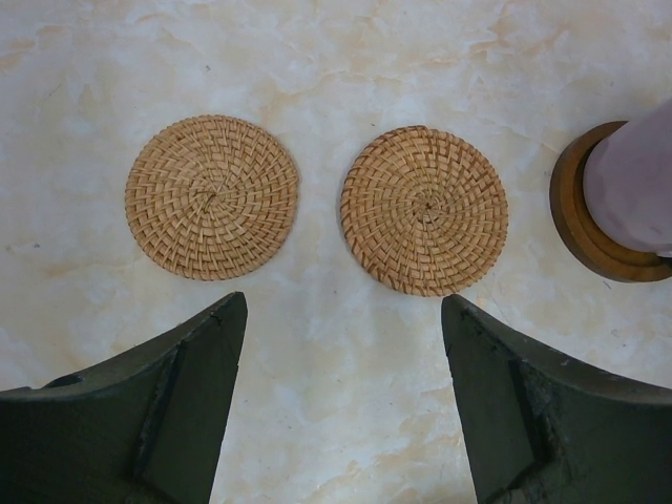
Q1. Sideways adjustment for the woven coaster at (x=425, y=217)?
A1. 5.0 centimetres right

Q2. What is the remaining forward travel for the fingers to reach the woven coaster at (x=425, y=217)?
A2. 9.9 centimetres

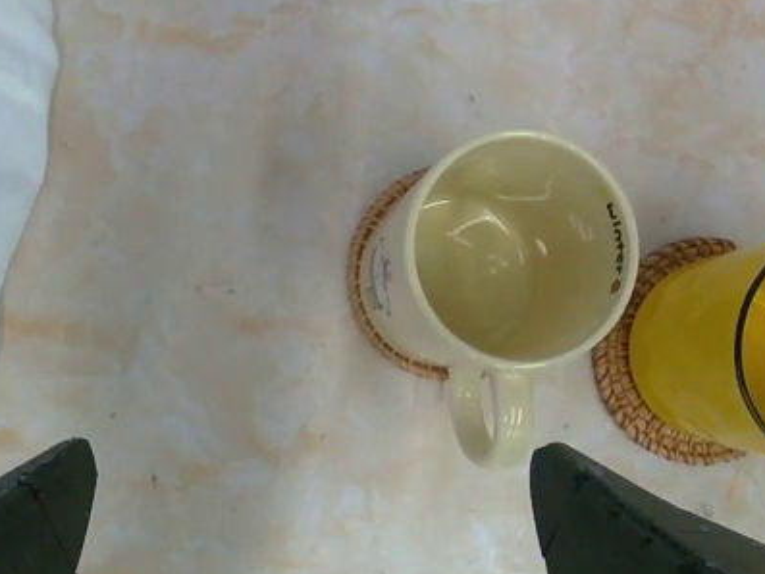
Q3. Sideways adjustment for the white cup?
A3. 8.5 centimetres right

Q4. What is the remaining forward travel for the fingers to reach the coaster at (x=631, y=413)?
A4. 13.2 centimetres

